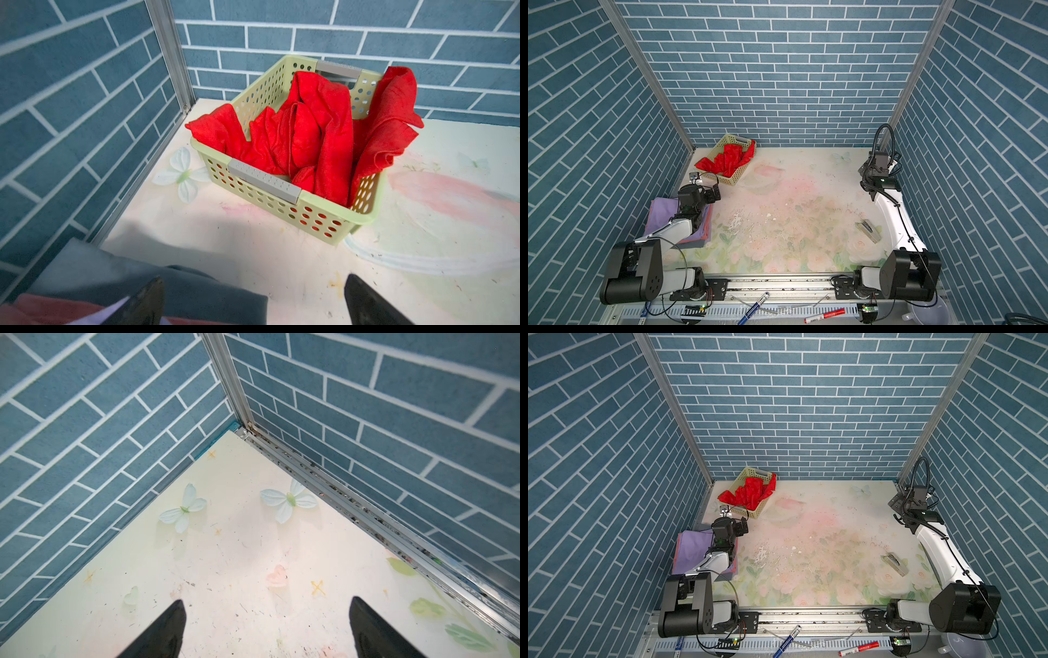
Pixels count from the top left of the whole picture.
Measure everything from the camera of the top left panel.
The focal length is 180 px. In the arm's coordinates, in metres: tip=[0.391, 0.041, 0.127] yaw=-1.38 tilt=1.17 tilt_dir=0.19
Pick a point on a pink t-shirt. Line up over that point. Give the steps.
Pink t-shirt: pixel (47, 309)
Spot straight below the gripper: (251, 301)
Gap right in the image: about -0.156 m
Gap up in the image: about -0.005 m
Image right, in the arm's axes = (cos(yaw), sin(yaw)) = (cos(-1.38), sin(-1.38)) = (0.190, -0.982)
Image up, in the arm's axes = (-sin(yaw), cos(yaw)) = (0.982, 0.190)
Move = gap right * image right + gap up * image up = -0.156 * (0.190, -0.982) + (-0.005) * (0.982, 0.190) = (-0.035, 0.152) m
Target = tip + move = (0.391, 0.041) + (-0.035, 0.152) = (0.356, 0.193) m
Distance to move = sqrt((-0.035)^2 + 0.152^2) = 0.156 m
Lined up before moving (within 0.02 m)? 0.156 >= 0.02, so no
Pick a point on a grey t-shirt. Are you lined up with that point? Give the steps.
Grey t-shirt: pixel (98, 275)
Spot straight below the gripper: (251, 301)
Gap right in the image: about -0.133 m
Gap up in the image: about 0.019 m
Image right, in the arm's axes = (cos(yaw), sin(yaw)) = (cos(-1.38), sin(-1.38)) = (0.190, -0.982)
Image up, in the arm's axes = (-sin(yaw), cos(yaw)) = (0.982, 0.190)
Move = gap right * image right + gap up * image up = -0.133 * (0.190, -0.982) + 0.019 * (0.982, 0.190) = (-0.007, 0.134) m
Target = tip + move = (0.391, 0.041) + (-0.007, 0.134) = (0.384, 0.175) m
Distance to move = sqrt((-0.007)^2 + 0.134^2) = 0.134 m
Lined up (within 0.02 m)? 0.134 >= 0.02, so no
